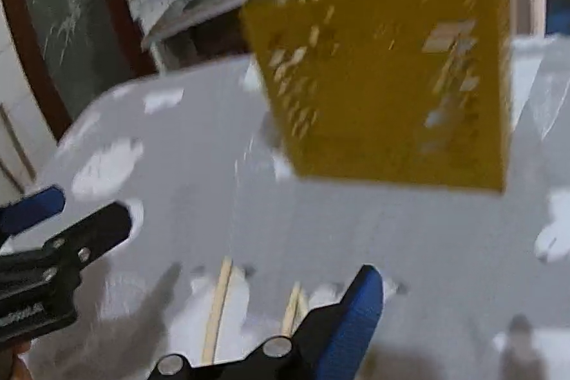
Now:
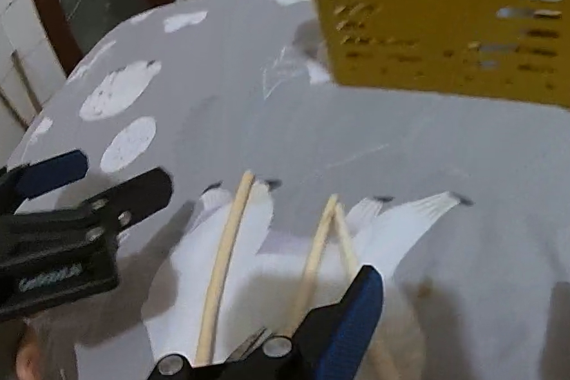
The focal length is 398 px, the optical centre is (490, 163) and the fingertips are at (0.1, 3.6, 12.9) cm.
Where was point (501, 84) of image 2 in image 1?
[437, 176]
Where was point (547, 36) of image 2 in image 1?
[470, 134]
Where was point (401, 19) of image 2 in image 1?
[345, 122]
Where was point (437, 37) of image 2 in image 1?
[378, 136]
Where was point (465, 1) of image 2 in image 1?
[398, 106]
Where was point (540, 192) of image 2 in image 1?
[467, 276]
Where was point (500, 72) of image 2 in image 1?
[434, 166]
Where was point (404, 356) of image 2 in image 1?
out of view
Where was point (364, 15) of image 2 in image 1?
[313, 119]
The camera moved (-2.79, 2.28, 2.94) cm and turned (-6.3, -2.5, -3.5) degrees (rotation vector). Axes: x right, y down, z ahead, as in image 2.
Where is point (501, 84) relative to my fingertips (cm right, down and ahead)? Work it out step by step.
Same point in image 1: (437, 176)
Lens distortion: small
Corrected for the turn = (437, 176) rotated by (6.3, 2.5, 3.5) degrees = (455, 130)
Shift in x = 455 - 501 = -46 px
Pixels from centre = 455 - 490 = -35 px
Depth = (focal length * move right - pixels from centre * move ahead) / shift = (398 * (-2.79) - (-35) * 2.94) / (-46) = (-1110.42 - (-102.9)) / (-46) = -1007.52 / (-46) = 21.9 cm
Right of the camera = (x - centre x) * depth / focal length = (501 - 490) * 21.9 / 398 = 0.6 cm
Down from the camera = (y - centre y) * depth / focal length = (84 - 163) * 21.9 / 398 = -4.3 cm
Offset = (right, down, depth) - fingertips = (0.6, -4.3, 21.9) - (0.1, 3.6, 12.9) = (0.5, -7.9, 9.0) cm
Would the fingertips close on that exact spot? no
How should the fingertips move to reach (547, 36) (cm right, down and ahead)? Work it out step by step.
Same point in image 1: (470, 134)
Lens distortion: small
Corrected for the turn = (470, 134) rotated by (6.3, 2.5, 3.5) degrees = (490, 89)
Shift in x = 490 - 547 = -57 px
Pixels from centre = 490 - 490 = 0 px
Depth = (focal length * move right - pixels from centre * move ahead) / shift = (398 * (-2.79) - 0 * 2.94) / (-57) = (-1110.42 - 0) / (-57) = -1110.42 / (-57) = 19.5 cm
Right of the camera ≈ 2.9 cm
Down from the camera ≈ -6.5 cm
Offset = (right, down, depth) - fingertips = (2.9, -6.5, 19.5) - (0.1, 3.6, 12.9) = (2.8, -10.1, 6.6) cm
Would the fingertips close on that exact spot? no
